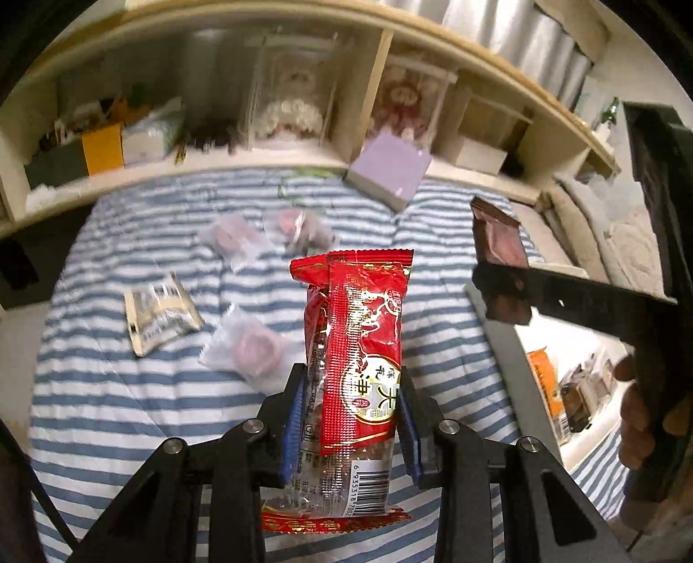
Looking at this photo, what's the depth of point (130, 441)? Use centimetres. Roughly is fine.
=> Somewhere near 13 centimetres.
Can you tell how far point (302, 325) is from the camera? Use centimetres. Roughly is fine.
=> 24 centimetres, roughly.
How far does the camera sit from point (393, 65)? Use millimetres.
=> 378 millimetres.
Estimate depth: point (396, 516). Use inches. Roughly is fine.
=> It's 3 inches away.
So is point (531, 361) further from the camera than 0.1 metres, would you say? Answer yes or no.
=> Yes
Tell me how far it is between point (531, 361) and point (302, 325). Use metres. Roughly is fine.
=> Roughly 0.22 metres in a straight line.
